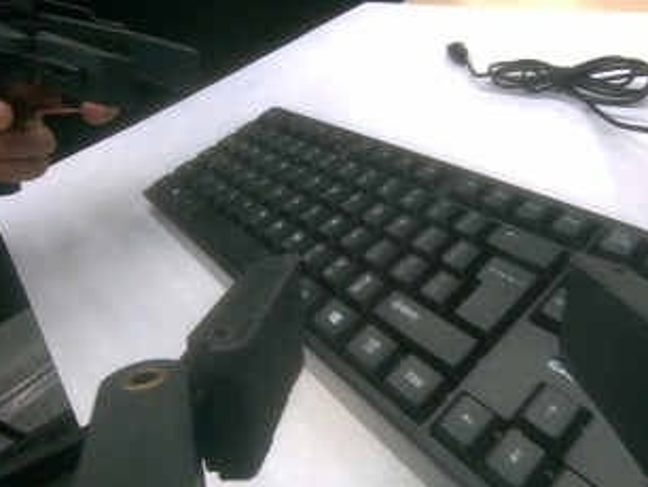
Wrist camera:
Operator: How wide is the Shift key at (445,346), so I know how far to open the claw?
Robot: Around 1.5cm.
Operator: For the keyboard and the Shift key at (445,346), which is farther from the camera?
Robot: The keyboard.
